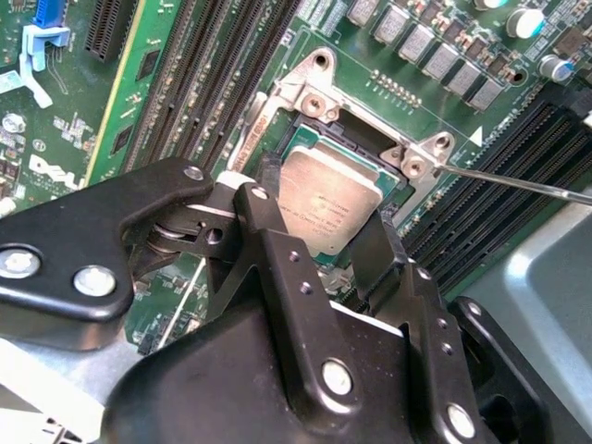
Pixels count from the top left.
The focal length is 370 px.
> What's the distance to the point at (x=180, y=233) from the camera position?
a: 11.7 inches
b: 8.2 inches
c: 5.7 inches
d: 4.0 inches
d
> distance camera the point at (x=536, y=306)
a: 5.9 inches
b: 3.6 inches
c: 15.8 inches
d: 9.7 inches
a
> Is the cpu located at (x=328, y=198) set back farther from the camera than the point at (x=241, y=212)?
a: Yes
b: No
a
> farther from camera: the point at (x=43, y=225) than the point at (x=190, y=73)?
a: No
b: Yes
a
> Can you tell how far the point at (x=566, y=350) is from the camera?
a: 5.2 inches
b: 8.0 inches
a
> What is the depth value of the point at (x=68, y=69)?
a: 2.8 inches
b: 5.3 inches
b
